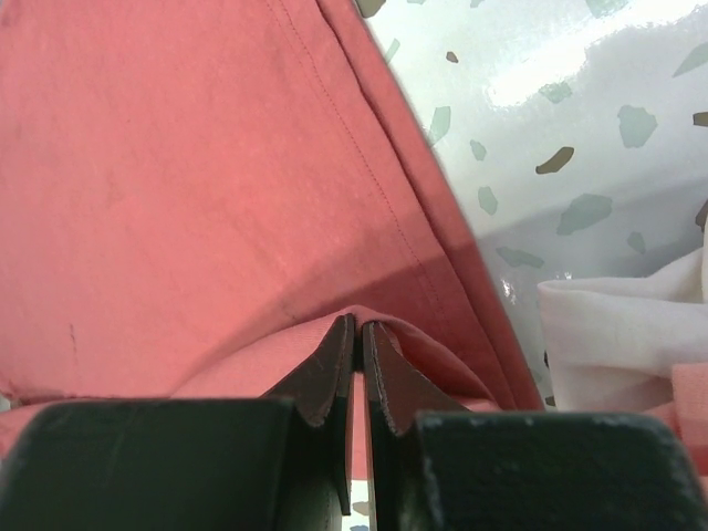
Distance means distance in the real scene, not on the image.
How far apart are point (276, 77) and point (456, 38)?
0.272 ft

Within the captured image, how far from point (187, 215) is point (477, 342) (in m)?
0.180

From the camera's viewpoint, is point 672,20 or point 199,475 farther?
point 672,20

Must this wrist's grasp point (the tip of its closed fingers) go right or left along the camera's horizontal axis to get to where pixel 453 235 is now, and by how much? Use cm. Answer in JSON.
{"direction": "right", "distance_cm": 4.0}

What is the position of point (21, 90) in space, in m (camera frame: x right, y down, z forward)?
(-0.229, -0.122, 0.289)

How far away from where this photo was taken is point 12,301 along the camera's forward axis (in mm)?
430

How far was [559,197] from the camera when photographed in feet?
0.525

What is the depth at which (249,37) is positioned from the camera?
0.634ft

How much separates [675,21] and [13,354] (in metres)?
0.627

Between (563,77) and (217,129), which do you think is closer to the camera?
(563,77)

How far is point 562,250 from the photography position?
167 millimetres

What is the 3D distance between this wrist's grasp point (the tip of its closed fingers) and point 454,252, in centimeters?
6.2

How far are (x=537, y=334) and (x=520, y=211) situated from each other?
54 mm

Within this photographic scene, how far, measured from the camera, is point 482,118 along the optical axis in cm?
16.2

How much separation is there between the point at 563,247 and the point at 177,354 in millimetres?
274

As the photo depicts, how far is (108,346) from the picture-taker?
0.368 m

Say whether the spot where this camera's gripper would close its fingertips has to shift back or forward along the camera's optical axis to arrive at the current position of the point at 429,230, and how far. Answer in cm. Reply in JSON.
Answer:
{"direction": "forward", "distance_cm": 3.9}

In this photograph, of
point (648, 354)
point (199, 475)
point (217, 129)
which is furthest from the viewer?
point (217, 129)

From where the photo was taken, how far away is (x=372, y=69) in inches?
6.82

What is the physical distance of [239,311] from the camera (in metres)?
0.269

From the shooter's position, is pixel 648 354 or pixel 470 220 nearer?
pixel 648 354

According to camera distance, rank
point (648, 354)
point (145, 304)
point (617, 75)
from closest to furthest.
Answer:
point (648, 354) → point (617, 75) → point (145, 304)

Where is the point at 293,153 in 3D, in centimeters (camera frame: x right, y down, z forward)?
(-3.3, -5.7, 20.6)

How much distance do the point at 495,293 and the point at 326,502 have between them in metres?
0.138

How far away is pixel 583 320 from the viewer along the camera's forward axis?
4.86 inches

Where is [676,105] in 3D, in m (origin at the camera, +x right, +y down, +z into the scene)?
(0.098, -0.052, 0.134)

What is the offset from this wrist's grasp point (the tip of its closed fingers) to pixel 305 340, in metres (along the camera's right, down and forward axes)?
(-0.027, 0.016, 0.070)
